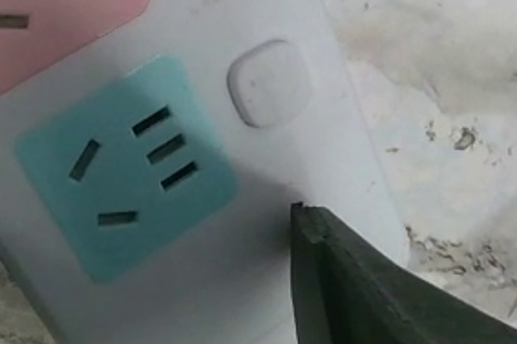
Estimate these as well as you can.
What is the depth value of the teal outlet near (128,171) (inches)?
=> 5.1 in
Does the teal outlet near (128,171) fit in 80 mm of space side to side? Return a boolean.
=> True
